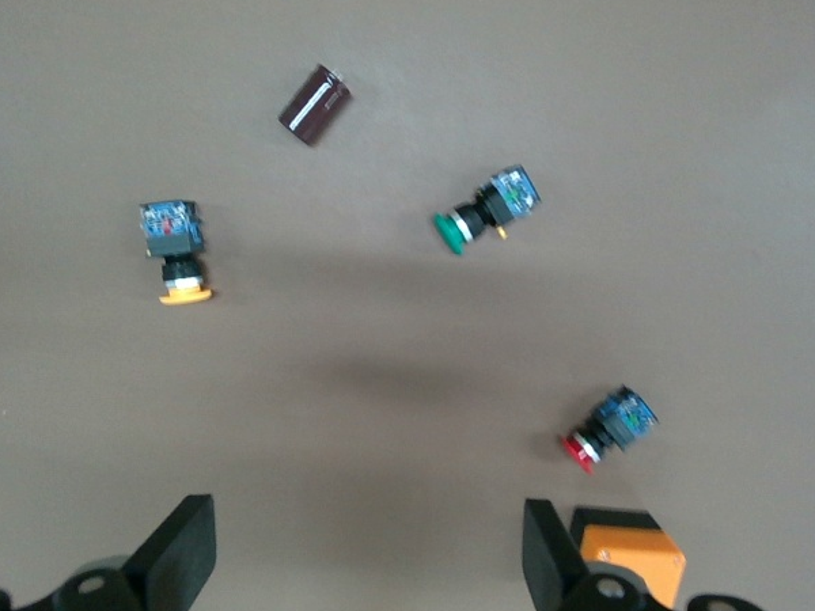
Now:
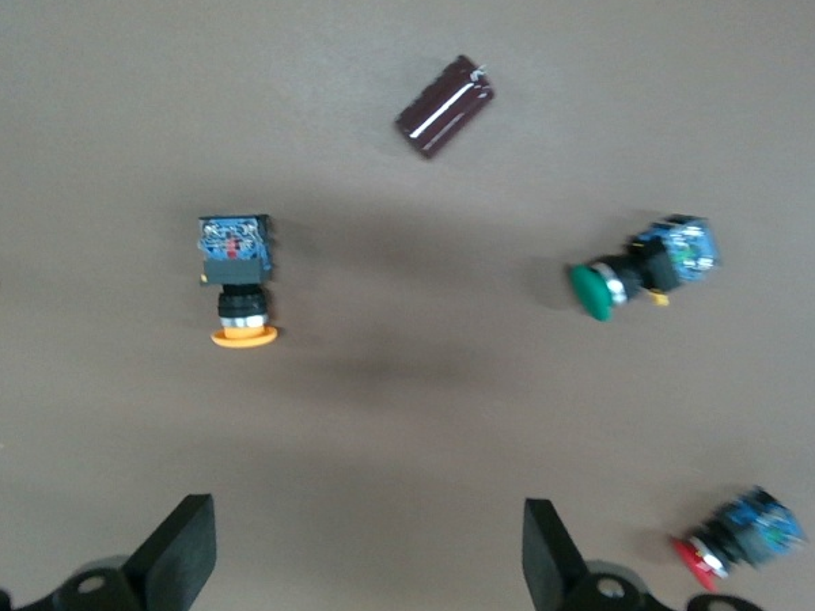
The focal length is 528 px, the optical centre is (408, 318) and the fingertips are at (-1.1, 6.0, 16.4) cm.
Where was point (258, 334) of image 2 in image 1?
[195, 291]
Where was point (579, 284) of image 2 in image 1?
[440, 229]
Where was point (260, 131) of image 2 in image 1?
[181, 137]
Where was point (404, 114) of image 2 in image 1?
[284, 113]
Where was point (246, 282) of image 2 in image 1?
[181, 252]
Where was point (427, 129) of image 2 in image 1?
[302, 122]
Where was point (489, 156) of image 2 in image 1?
[358, 139]
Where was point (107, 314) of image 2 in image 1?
[79, 291]
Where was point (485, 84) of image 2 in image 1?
[338, 83]
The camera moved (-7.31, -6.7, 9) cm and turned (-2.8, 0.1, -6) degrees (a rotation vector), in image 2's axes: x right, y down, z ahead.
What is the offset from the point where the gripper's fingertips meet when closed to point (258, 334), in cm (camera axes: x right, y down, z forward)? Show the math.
Same point in image 1: (195, 291)
Lens distortion: small
Without the rotation = (195, 291) rotated by (2.8, -0.1, 6) degrees = (198, 243)
Parallax in y = 243 - 334 = -91 px
Pixels from centre = 243 - 318 = -75 px
Depth = (focal length · move down - pixels from centre · move ahead) / parallax = (528 · (-6.7) - (-75) · 9) / (-91) = (-3537.6 - (-675)) / (-91) = -2862.6 / (-91) = 31.5 cm
Right of the camera = (x - centre x) · depth / focal length = (258 - 408) · 31.5 / 528 = -8.9 cm
Down from the camera = (y - centre y) · depth / focal length = (334 - 318) · 31.5 / 528 = 1.0 cm
Offset = (right, down, depth) - fingertips = (-8.9, 1.0, 31.5) - (-1.1, 6.0, 16.4) = (-7.8, -5.0, 15.1) cm
Between the fingers? no
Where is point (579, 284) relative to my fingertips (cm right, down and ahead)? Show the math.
Same point in image 1: (440, 229)
Lens distortion: small
Without the rotation = (440, 229) rotated by (2.8, -0.1, 6) degrees = (450, 206)
Parallax in x = 450 - 579 = -129 px
Pixels from centre = 450 - 408 = 42 px
Depth = (focal length · move right - pixels from centre · move ahead) / parallax = (528 · (-7.31) - 42 · 9) / (-129) = (-3859.68 - 378) / (-129) = -4237.68 / (-129) = 32.9 cm
Right of the camera = (x - centre x) · depth / focal length = (579 - 408) · 32.9 / 528 = 10.7 cm
Down from the camera = (y - centre y) · depth / focal length = (284 - 318) · 32.9 / 528 = -2.1 cm
Offset = (right, down, depth) - fingertips = (10.7, -2.1, 32.9) - (-1.1, 6.0, 16.4) = (11.8, -8.1, 16.5) cm
Between the fingers? no
